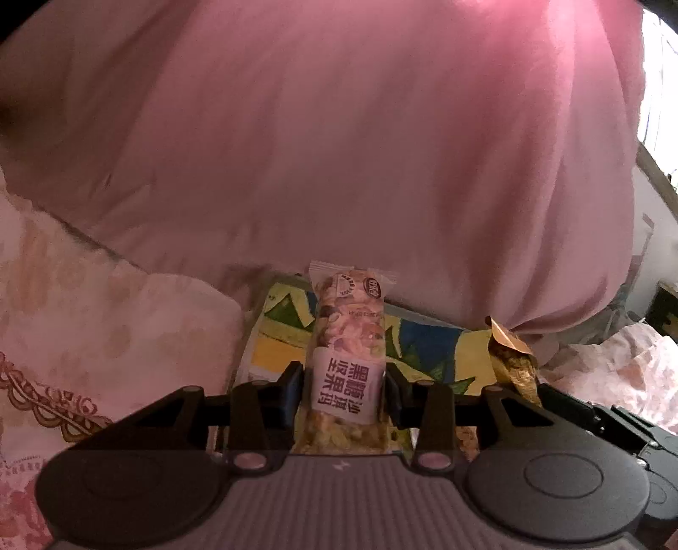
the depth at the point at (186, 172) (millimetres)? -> 409 mm
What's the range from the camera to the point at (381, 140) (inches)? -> 16.7 in
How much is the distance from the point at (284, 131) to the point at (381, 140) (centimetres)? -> 14.1 cm
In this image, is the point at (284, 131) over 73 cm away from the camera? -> no
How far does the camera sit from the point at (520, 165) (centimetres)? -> 34.8 cm
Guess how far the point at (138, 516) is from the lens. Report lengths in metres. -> 0.036 m
